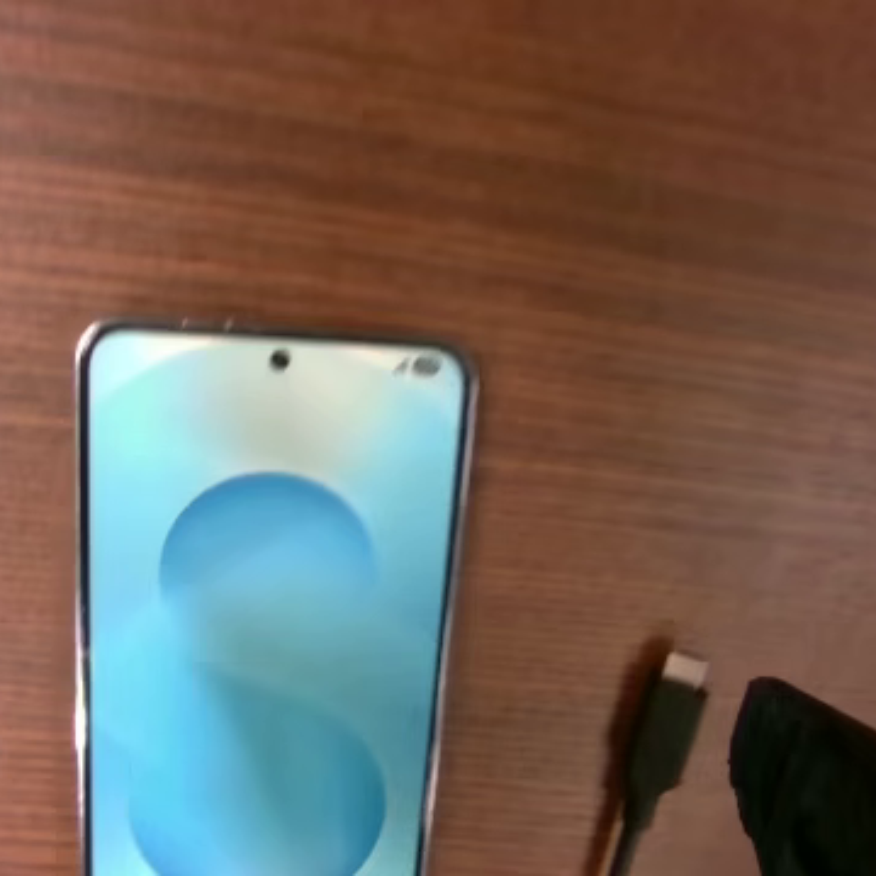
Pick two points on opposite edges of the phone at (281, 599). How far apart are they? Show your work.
Actual span ≈ 7.0 cm
Edges: (79, 599), (451, 599)
Apparent span = 451 − 79 = 372 px
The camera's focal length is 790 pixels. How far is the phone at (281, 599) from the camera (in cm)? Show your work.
Distance from the camera = focal length × actual span / apparent span = 790 × 7.0 / 372 = 14.9 cm
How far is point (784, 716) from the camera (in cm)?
8.5
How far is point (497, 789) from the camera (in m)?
0.170
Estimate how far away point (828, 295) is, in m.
0.154
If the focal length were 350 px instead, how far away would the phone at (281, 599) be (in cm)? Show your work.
Distance from the camera = focal length × actual span / apparent span = 350 × 7.0 / 372 = 6.6 cm
